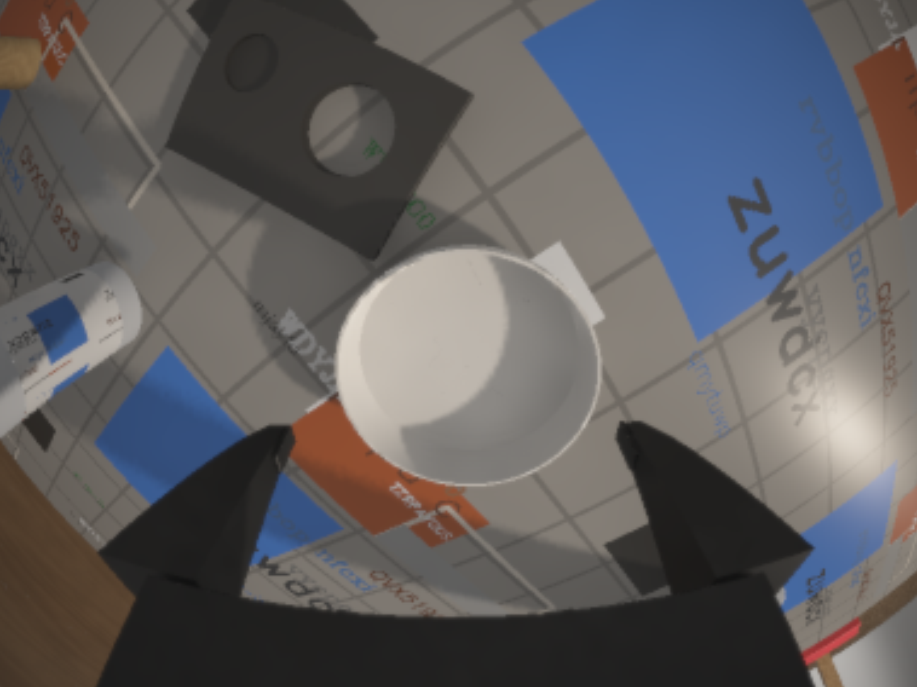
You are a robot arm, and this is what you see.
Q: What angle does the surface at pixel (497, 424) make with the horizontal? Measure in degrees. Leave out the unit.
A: 0
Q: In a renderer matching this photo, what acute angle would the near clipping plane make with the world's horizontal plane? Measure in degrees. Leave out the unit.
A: 24
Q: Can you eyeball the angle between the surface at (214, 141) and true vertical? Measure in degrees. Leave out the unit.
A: 90
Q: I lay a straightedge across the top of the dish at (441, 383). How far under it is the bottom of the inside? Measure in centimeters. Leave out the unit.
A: 1.9
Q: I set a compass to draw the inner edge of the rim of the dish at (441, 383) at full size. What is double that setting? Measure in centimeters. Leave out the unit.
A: 9.1
